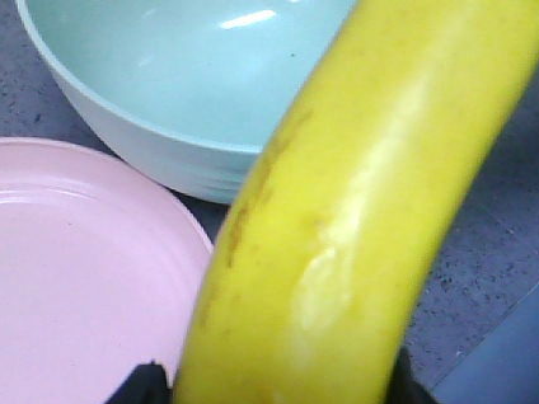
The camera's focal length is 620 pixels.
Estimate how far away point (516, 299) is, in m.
0.318
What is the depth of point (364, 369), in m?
0.101
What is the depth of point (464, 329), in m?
0.307
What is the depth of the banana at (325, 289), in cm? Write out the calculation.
True span ≈ 3.5 cm
Endpoints: (216, 251), (408, 319)
Apparent span = √((408 - 216)² + (319 - 251)²) = 204 px
Depth = focal length · true span / apparent span = 620 · 3.5 / 204 = 10.6 cm
